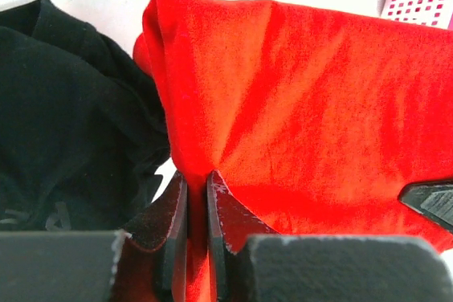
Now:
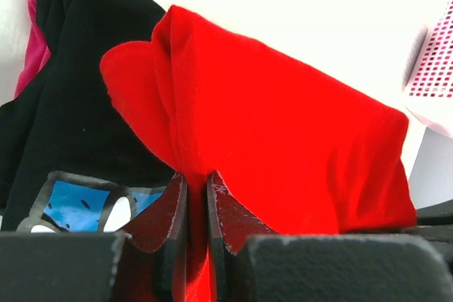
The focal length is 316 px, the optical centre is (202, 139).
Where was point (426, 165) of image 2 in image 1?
hidden
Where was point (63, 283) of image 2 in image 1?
on the gripper
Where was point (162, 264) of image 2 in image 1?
on the gripper
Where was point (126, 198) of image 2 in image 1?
out of view
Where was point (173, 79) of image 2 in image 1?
moved
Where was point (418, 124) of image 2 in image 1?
hidden
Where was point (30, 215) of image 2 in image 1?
out of view
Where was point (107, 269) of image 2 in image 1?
on the gripper
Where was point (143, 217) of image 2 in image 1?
on the gripper
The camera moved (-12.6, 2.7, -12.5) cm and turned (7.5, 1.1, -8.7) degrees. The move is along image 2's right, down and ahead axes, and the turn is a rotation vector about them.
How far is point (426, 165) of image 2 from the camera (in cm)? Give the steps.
Match in image 1: hidden, so can't triangulate
Estimated depth ≈ 77.9 cm
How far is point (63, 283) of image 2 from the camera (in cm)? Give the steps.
Match in image 1: it moves with the camera, so can't triangulate
Estimated depth ≈ 3.0 cm
